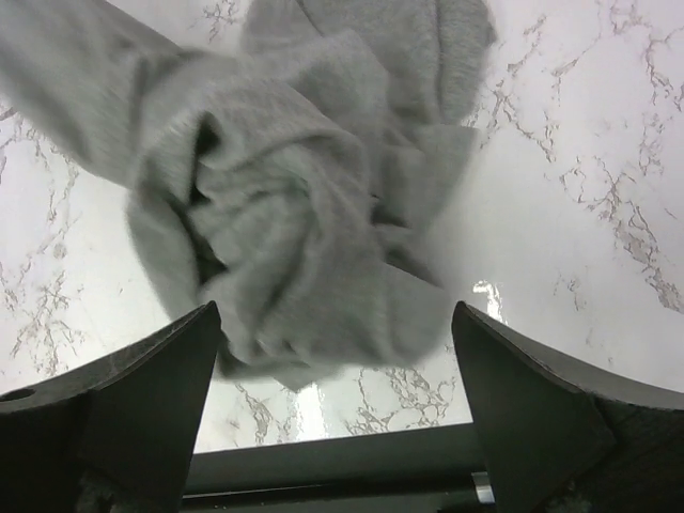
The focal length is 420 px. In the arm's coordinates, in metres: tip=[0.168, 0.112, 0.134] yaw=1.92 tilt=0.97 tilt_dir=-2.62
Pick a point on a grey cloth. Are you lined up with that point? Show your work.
Grey cloth: at (285, 166)
Spot straight below the gripper: (375, 306)
Gap right in the picture ~ -0.038 m
Gap up in the picture ~ 0.072 m
Picture right, in the arm's axes = (cos(yaw), sin(yaw)) = (cos(1.92), sin(1.92)) = (-0.342, 0.940)
Picture up, in the arm's axes = (-sin(yaw), cos(yaw)) = (-0.940, -0.342)
Move = gap right * picture right + gap up * picture up = -0.038 * (-0.342, 0.940) + 0.072 * (-0.940, -0.342) = (-0.055, -0.060) m
Goal = tip + move = (0.168, 0.112) + (-0.055, -0.060) = (0.113, 0.052) m
Distance to move = sqrt((-0.055)**2 + (-0.060)**2) = 0.081 m
Lined up (within 0.02 m)? 0.081 >= 0.02, so no
